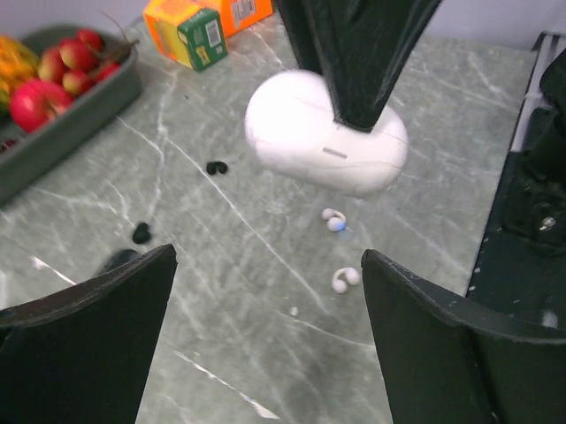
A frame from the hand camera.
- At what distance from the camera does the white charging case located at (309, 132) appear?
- ~12.3 centimeters
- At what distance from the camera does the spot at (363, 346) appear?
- ~30.3 centimeters
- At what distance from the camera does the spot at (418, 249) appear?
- ~35.0 centimeters
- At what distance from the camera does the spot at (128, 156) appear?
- ~47.3 centimeters
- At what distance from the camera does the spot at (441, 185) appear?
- ~39.2 centimeters
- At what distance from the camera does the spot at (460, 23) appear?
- ~56.3 centimeters
